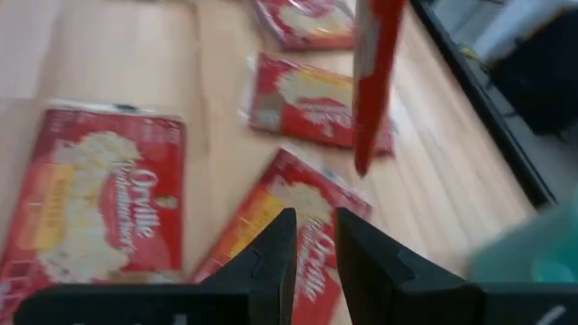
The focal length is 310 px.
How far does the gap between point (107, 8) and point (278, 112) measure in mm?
220

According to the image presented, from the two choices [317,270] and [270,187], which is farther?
[270,187]

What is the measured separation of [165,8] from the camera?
0.357 m

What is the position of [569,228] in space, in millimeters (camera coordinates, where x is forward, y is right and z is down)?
(201, 187, 44)

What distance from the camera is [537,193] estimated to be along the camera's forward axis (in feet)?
1.219

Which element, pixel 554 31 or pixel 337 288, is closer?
pixel 337 288

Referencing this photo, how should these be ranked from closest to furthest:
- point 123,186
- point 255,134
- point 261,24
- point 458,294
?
point 458,294 < point 123,186 < point 255,134 < point 261,24

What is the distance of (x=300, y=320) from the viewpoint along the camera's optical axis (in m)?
0.208

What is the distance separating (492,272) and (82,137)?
342 mm

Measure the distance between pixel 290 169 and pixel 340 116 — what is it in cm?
9.4

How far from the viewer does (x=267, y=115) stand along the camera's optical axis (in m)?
0.302

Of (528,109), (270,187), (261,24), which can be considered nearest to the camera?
(270,187)

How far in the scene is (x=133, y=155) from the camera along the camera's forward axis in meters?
0.236

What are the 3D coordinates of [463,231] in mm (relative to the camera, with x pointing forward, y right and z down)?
(318, 183, 72)

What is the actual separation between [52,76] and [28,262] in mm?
169

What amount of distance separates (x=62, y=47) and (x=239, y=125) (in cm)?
17.9

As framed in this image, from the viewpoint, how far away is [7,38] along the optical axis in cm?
27.2

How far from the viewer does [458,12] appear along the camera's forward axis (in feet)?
9.240

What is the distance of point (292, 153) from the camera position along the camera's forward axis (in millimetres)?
286

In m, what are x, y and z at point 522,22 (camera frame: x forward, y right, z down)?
(2.082, 1.599, -0.960)

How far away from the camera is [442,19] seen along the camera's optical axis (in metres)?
2.622

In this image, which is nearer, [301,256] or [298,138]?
[301,256]

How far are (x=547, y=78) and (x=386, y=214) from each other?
2325 mm
